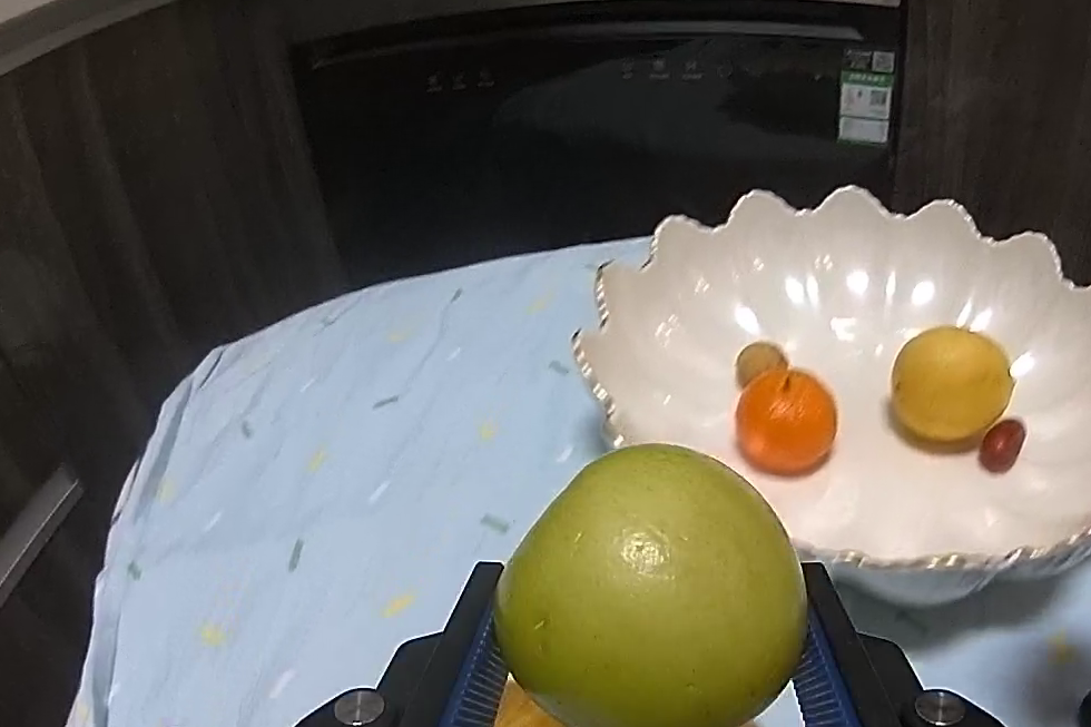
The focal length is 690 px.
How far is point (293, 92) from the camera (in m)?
0.593
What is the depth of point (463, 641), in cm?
8.8
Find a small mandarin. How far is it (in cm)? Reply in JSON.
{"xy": [787, 422], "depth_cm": 29.2}
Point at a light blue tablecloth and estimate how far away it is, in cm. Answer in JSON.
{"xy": [301, 494], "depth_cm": 31.6}
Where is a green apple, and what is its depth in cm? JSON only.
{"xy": [651, 600], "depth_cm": 8.4}
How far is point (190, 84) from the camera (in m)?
0.494
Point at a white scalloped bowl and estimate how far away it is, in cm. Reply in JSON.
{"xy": [701, 305], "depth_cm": 37.3}
